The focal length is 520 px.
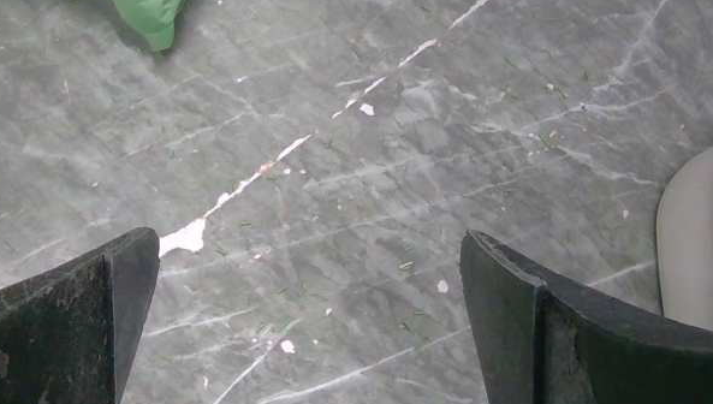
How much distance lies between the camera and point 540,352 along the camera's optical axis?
0.097 m

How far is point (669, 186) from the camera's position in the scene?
33.3cm

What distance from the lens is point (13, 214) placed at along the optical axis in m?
0.260

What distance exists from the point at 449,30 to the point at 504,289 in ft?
0.804

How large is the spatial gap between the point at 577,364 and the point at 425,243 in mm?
225

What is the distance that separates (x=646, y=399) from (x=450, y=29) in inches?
11.42

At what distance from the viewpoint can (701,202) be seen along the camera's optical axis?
0.946ft

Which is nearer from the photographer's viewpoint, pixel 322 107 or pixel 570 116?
pixel 322 107

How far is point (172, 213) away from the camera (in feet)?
0.912

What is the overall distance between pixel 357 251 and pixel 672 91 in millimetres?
241

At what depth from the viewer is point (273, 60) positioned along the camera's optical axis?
0.297m

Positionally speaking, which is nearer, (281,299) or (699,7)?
(281,299)

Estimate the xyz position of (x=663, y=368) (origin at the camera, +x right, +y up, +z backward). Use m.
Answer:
(0.035, -0.019, -0.063)

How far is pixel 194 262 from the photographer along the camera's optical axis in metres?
0.278

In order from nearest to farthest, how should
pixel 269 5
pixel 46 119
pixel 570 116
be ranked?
pixel 46 119 < pixel 269 5 < pixel 570 116

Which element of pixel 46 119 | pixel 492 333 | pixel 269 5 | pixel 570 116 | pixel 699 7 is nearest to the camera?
pixel 492 333

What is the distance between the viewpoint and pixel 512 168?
32.4cm

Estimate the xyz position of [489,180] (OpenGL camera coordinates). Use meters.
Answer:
(0.080, 0.013, -0.320)

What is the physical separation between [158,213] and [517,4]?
0.256 meters

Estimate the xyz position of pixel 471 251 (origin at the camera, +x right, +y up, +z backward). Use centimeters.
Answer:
(3.0, -1.3, -14.1)

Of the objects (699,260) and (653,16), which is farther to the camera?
(653,16)

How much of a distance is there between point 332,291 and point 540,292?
0.204 metres

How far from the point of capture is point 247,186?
0.944 feet
